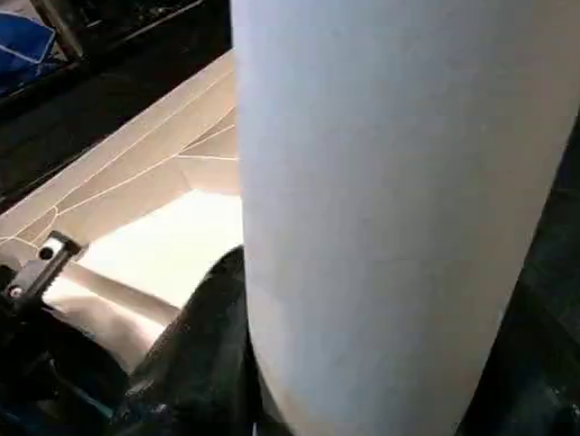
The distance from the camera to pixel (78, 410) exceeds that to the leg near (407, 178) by 7.0 inches.
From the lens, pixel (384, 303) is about 2.2 inches away.
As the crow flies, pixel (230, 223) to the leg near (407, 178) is 11.9 inches.
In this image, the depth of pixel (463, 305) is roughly 2.2 inches.
